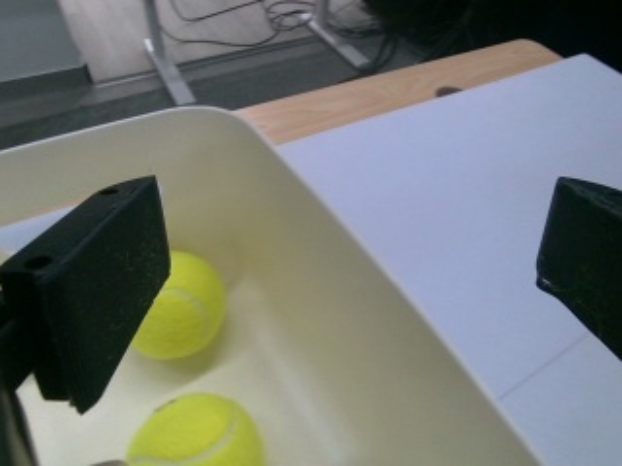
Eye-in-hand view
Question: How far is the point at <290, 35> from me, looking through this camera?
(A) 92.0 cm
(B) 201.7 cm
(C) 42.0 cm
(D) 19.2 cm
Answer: B

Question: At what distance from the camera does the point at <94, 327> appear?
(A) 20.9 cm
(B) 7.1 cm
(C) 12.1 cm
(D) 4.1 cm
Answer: B

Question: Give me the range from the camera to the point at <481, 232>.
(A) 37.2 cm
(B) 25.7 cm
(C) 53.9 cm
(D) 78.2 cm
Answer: A

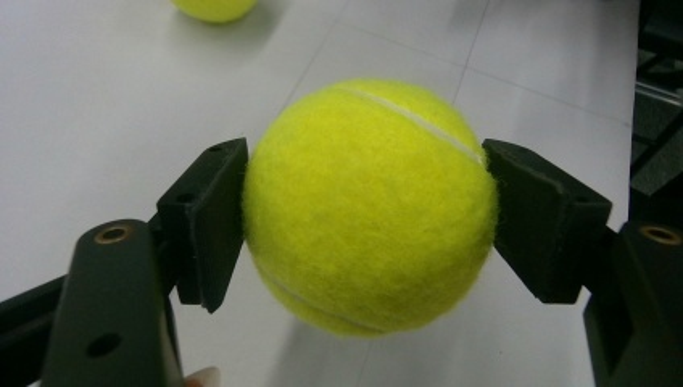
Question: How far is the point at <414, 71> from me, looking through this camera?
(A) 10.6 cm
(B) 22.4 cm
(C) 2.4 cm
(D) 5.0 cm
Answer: B

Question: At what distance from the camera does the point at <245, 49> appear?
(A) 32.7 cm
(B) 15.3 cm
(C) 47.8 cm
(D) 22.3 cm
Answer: D

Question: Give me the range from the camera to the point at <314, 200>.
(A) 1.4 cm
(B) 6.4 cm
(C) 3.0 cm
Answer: B

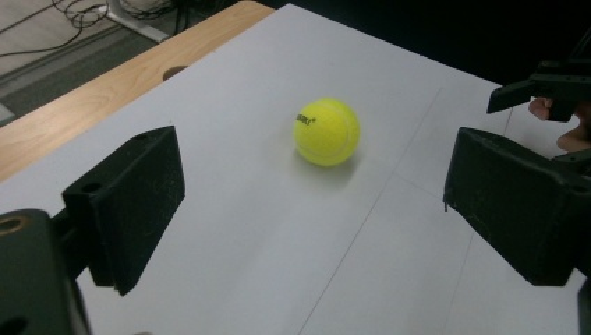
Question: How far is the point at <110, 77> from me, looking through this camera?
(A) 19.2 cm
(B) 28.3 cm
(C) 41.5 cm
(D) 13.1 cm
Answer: C

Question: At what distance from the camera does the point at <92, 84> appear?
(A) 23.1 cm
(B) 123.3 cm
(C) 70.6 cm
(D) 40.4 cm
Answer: D

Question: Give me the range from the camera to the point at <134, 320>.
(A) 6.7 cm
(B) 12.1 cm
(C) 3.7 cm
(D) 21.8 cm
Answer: D

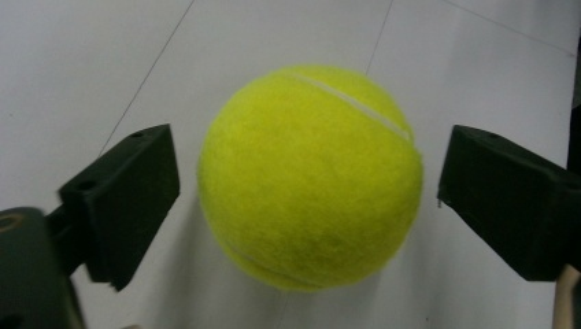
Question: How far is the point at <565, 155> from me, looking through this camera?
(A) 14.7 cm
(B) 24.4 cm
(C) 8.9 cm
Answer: A

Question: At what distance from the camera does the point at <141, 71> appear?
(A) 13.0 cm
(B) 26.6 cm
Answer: A

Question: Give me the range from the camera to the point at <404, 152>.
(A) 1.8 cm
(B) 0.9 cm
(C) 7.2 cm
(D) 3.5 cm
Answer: C

